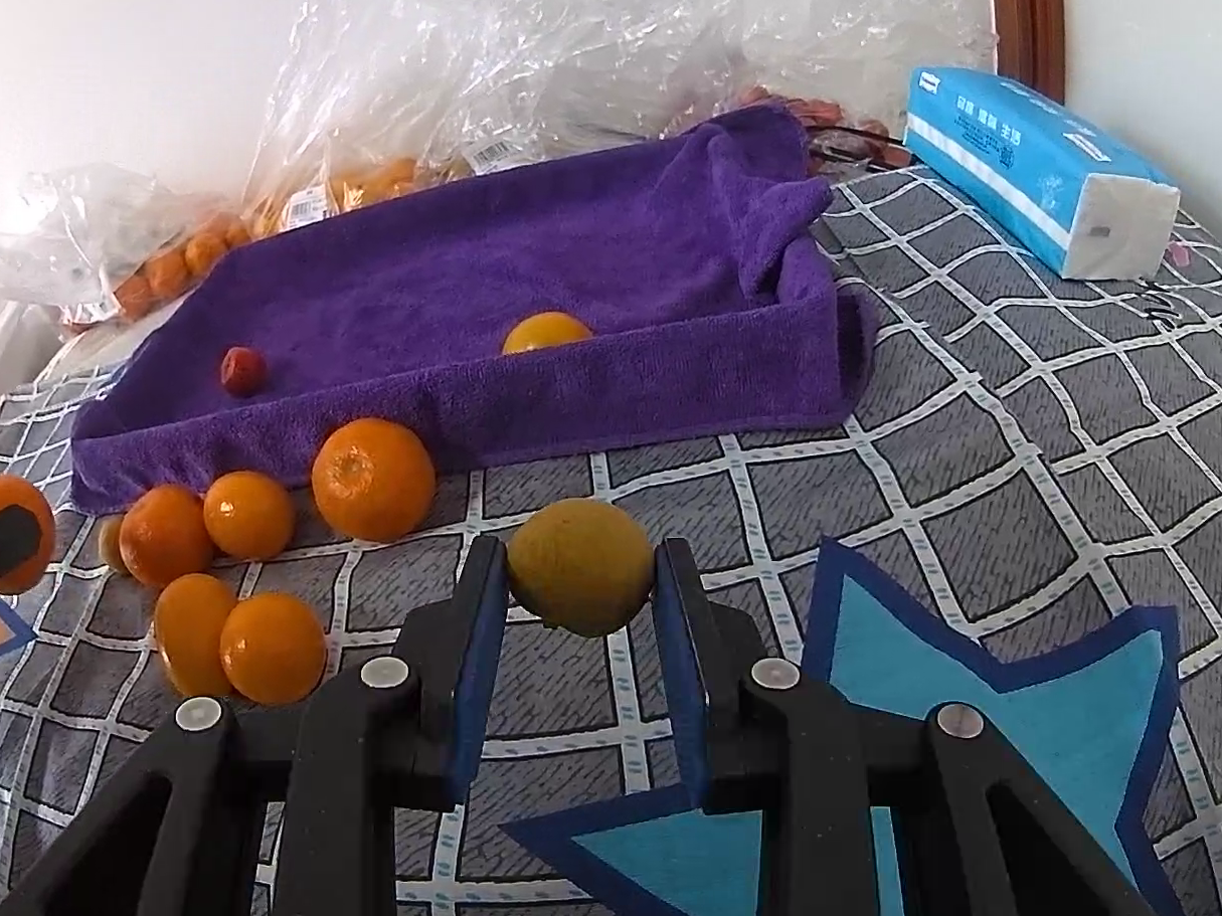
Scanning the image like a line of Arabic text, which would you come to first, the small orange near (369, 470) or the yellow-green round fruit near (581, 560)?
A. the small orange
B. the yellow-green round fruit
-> B. the yellow-green round fruit
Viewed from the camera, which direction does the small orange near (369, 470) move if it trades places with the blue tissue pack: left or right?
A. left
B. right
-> B. right
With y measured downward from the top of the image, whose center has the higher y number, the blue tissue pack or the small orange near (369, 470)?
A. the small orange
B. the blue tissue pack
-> A. the small orange
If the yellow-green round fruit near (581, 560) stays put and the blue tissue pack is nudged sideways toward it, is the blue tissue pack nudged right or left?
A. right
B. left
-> B. left
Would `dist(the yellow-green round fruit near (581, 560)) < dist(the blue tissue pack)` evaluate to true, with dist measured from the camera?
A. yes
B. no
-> A. yes
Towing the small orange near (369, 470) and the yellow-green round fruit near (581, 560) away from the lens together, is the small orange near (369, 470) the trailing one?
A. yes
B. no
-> B. no
